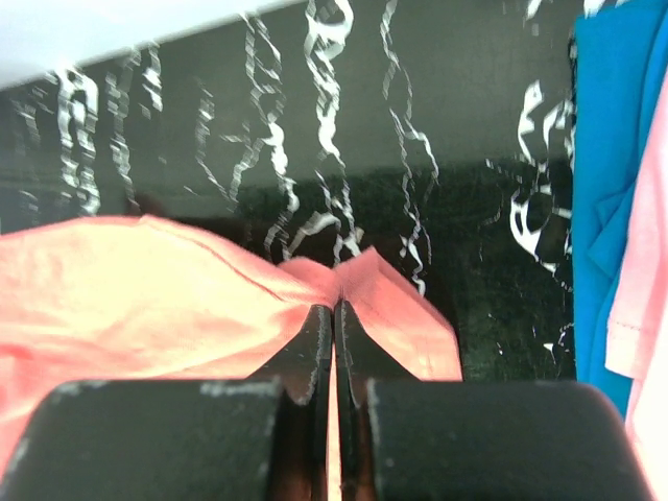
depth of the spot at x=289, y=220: 24.6 centimeters
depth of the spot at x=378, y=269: 19.5 centimeters
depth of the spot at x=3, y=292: 29.2 centimeters
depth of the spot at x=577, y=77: 17.5 centimeters
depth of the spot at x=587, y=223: 17.7 centimeters
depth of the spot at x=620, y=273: 16.5 centimeters
